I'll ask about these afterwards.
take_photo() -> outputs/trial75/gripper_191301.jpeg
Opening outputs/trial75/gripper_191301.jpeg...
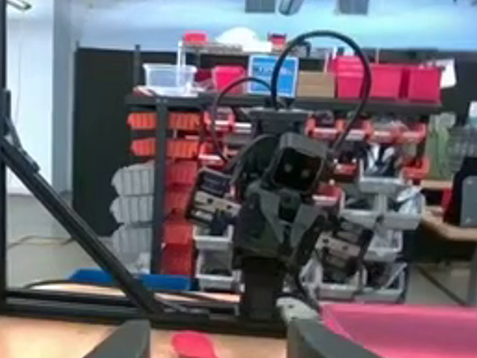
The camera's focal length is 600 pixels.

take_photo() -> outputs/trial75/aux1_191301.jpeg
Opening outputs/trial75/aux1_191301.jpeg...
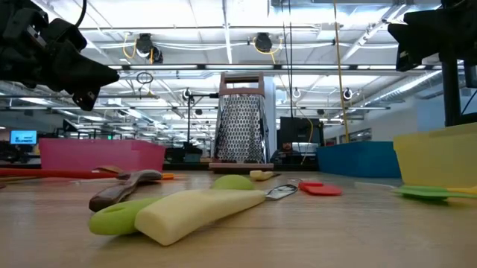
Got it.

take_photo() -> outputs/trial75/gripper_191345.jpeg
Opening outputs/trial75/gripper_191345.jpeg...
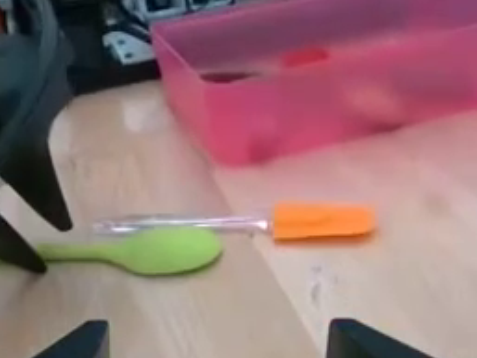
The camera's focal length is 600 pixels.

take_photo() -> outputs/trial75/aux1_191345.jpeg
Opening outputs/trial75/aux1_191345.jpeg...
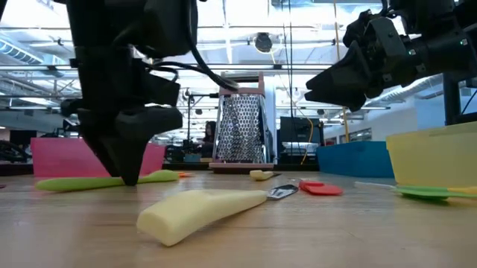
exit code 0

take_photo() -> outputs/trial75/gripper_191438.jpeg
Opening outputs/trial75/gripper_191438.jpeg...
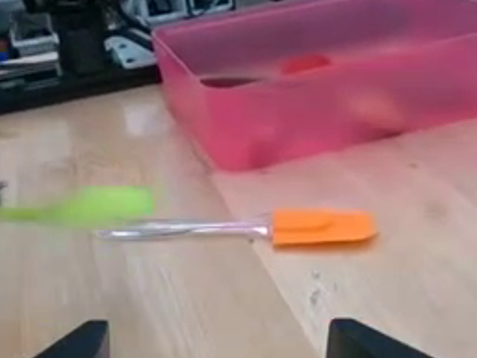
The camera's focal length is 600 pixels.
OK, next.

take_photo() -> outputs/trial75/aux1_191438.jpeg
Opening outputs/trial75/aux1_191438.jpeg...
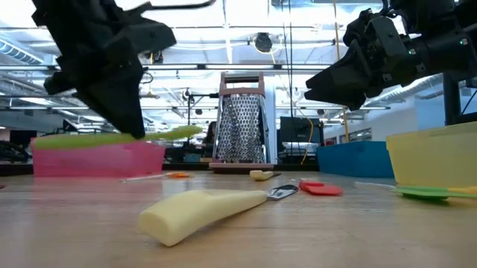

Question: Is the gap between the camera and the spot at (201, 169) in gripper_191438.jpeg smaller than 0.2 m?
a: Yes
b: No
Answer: b: No

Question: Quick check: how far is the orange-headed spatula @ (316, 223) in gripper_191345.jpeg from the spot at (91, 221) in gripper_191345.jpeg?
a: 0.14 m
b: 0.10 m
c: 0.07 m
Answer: a: 0.14 m

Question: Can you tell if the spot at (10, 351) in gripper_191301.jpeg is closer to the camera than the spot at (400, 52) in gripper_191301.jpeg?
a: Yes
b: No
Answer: a: Yes

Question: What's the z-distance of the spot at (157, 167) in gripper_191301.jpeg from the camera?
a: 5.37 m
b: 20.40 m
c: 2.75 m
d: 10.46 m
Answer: c: 2.75 m

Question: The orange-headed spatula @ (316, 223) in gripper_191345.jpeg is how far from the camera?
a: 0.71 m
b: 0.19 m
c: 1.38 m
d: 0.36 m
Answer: d: 0.36 m

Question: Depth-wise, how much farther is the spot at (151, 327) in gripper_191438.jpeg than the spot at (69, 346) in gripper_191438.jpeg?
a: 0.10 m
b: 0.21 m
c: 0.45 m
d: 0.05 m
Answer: b: 0.21 m

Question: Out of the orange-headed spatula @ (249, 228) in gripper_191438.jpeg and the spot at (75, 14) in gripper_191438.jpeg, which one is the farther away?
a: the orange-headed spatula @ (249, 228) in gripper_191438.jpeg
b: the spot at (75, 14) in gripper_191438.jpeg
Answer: b: the spot at (75, 14) in gripper_191438.jpeg

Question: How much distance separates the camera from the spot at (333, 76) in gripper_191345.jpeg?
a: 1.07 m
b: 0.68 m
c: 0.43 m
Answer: c: 0.43 m

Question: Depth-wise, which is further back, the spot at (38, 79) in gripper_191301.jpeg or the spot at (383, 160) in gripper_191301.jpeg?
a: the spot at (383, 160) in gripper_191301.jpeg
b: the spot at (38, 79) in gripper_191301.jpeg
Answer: b: the spot at (38, 79) in gripper_191301.jpeg

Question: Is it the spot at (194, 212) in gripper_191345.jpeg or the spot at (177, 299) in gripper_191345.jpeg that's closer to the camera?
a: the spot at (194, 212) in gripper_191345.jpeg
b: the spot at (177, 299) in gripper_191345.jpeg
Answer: b: the spot at (177, 299) in gripper_191345.jpeg

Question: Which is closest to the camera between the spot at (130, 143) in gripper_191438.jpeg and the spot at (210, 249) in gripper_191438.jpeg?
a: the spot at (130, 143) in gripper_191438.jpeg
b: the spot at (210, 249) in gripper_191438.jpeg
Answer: b: the spot at (210, 249) in gripper_191438.jpeg

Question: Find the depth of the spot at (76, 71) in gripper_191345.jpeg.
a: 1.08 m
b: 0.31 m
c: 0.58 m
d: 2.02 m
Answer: c: 0.58 m

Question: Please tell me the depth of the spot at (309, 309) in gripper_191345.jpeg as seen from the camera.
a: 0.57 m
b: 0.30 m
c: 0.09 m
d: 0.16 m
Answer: b: 0.30 m

